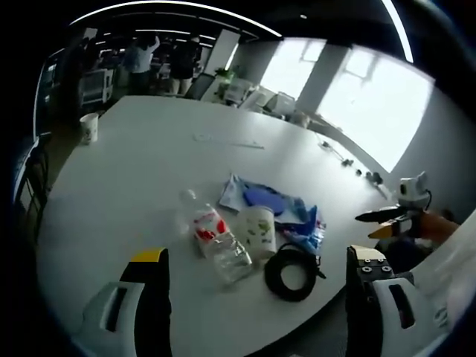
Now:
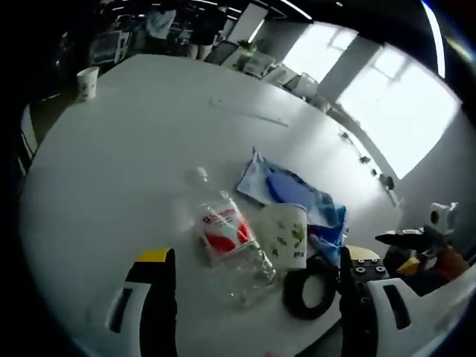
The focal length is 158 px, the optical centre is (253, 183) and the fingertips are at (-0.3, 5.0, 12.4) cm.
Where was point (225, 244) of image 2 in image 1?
[209, 236]
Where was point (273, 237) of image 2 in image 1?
[245, 231]
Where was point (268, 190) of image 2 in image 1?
[245, 201]
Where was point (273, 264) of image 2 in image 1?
[247, 250]
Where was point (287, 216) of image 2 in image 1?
[253, 214]
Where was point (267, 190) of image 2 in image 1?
[244, 202]
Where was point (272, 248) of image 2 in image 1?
[246, 239]
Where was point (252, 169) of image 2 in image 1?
[230, 187]
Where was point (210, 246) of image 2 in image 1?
[201, 241]
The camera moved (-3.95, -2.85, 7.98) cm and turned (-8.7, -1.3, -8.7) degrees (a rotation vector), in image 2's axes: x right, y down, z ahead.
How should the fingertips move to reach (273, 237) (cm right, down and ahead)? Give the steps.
Match in image 1: (245, 231)
Lens distortion: small
Without the rotation = (245, 231) rotated by (8.7, 1.3, 8.7) degrees = (244, 204)
Disparity in y = 204 - 237 = -33 px
Pixels from centre = 204 - 183 = 21 px
Depth = (focal length × move down - pixels from centre × move ahead) / disparity = (158 × (-2.85) - 21 × 7.98) / (-33) = (-450.3 - 167.58) / (-33) = -617.88 / (-33) = 18.7 cm
Right of the camera ≈ 2.5 cm
Down from the camera ≈ 6.7 cm
From the fingertips = (right, down, depth) - fingertips = (2.5, 6.7, 18.7) - (-0.3, 5.0, 12.4) = (2.8, 1.7, 6.3) cm
Is that point where the fingertips would close? no
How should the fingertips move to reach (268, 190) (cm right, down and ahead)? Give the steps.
Match in image 1: (245, 201)
Lens distortion: small
Without the rotation = (245, 201) rotated by (8.7, 1.3, 8.7) degrees = (248, 176)
Disparity in x = 248 - 268 = -20 px
Pixels from centre = 248 - 253 = -5 px
Depth = (focal length × move right - pixels from centre × move ahead) / disparity = (158 × (-3.95) - (-5) × 7.98) / (-20) = (-624.1 - (-39.9)) / (-20) = -584.2 / (-20) = 29.2 cm
Right of the camera ≈ 2.9 cm
Down from the camera ≈ 1.2 cm
From the fingertips = (right, down, depth) - fingertips = (2.9, 1.2, 29.2) - (-0.3, 5.0, 12.4) = (3.2, -3.8, 16.8) cm
Is that point where the fingertips would close? no
